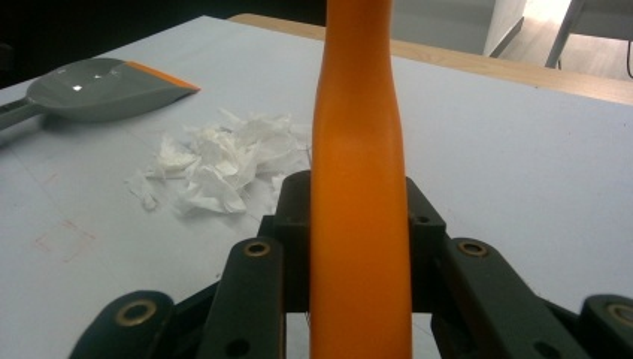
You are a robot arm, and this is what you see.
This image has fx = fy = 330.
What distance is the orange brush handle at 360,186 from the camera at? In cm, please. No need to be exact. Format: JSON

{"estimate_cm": 7}

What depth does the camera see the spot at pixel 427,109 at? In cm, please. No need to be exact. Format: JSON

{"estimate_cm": 33}

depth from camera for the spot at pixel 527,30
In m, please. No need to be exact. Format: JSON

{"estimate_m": 2.03}

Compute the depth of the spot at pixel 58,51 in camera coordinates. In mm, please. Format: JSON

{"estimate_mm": 507}

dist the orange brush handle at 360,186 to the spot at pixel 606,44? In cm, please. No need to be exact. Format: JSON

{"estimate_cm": 247}

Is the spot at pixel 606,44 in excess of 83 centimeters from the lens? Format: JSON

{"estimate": true}

